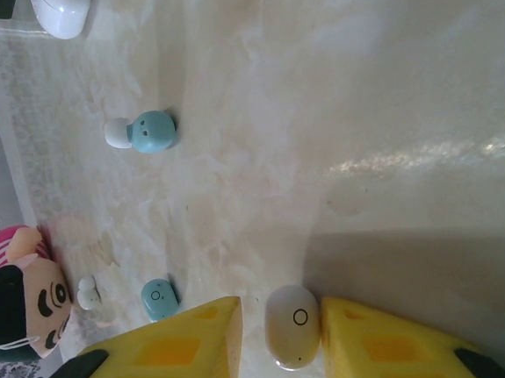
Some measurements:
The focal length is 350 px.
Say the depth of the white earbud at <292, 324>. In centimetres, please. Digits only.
8.9
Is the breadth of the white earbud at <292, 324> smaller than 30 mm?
yes
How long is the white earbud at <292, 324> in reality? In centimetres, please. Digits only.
2.2
